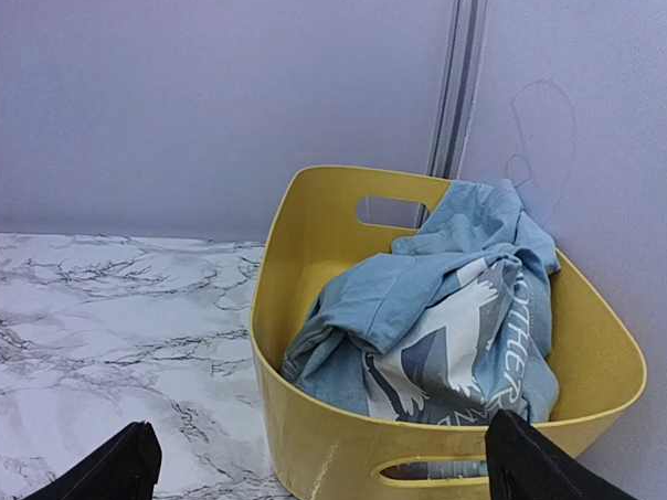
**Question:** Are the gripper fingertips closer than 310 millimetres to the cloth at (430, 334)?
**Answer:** yes

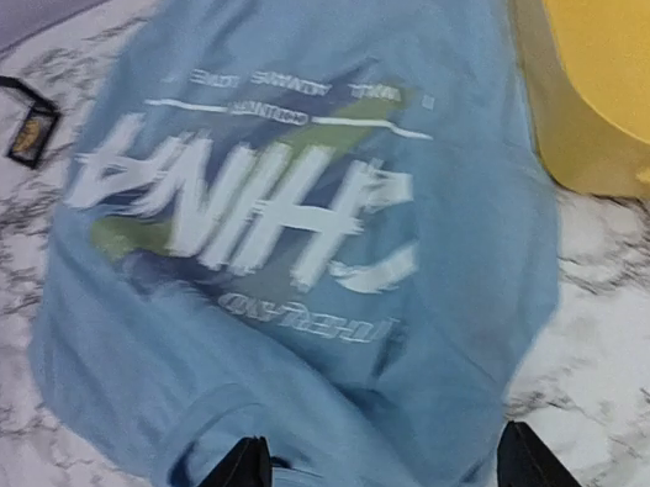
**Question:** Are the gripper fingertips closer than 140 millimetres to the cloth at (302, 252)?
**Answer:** no

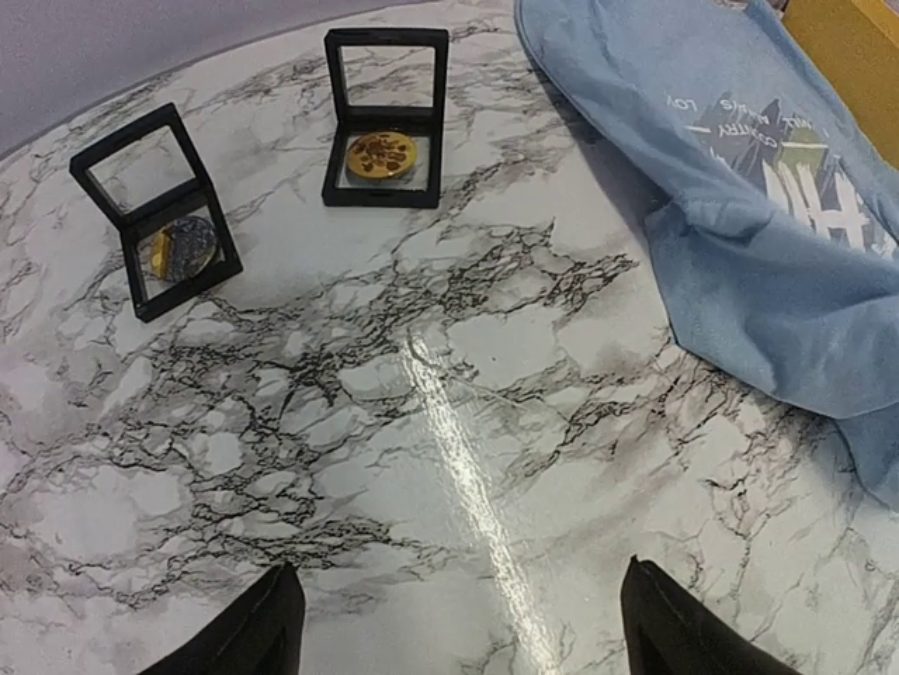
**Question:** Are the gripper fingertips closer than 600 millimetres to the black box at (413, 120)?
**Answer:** yes

